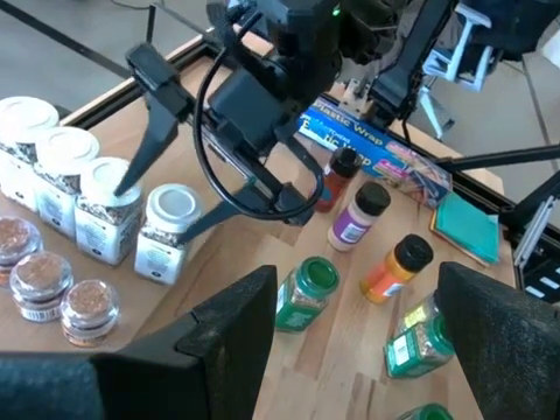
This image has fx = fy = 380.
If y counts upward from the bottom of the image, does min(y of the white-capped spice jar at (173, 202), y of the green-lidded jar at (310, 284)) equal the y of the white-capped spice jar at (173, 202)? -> no
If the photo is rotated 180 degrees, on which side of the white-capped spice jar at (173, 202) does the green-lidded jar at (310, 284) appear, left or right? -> left
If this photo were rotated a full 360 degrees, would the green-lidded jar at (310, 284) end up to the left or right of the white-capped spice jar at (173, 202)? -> right
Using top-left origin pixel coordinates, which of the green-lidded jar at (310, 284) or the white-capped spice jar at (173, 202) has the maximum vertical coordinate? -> the green-lidded jar
